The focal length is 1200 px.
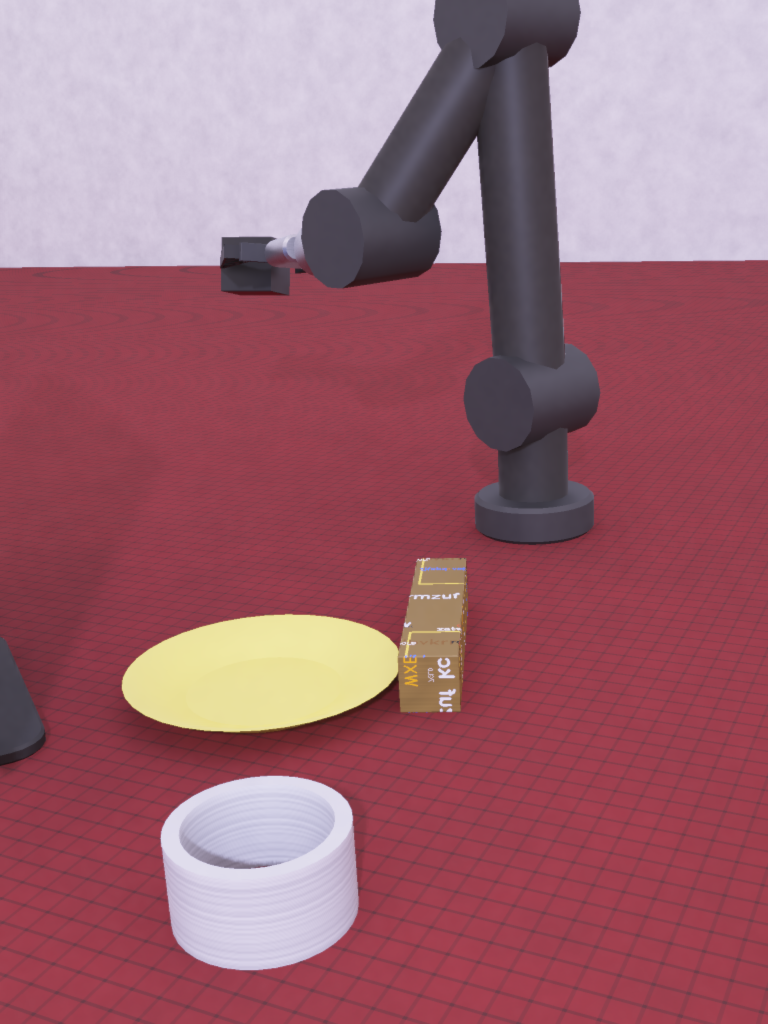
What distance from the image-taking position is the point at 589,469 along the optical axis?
1.353 metres

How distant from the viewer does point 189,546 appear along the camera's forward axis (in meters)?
1.166

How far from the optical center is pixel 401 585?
1.030m

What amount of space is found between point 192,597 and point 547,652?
0.322 metres

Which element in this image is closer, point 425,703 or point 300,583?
point 425,703

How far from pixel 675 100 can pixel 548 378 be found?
2542mm

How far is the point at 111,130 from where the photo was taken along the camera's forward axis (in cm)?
417.0

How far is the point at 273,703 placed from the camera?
2.671 ft

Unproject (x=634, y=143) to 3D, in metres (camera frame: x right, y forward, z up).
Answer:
(0.707, 3.400, 1.041)

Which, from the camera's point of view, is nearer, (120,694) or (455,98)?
(120,694)

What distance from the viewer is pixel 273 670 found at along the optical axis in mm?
866

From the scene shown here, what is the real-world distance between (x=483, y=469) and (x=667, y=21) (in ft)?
7.805

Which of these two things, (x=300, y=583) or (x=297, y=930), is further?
(x=300, y=583)

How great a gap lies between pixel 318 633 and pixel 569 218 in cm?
287.3

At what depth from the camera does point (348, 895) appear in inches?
22.75

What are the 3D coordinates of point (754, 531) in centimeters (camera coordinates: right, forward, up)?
(34.3, 111.5, -1.8)

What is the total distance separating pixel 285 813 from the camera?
2.054 feet
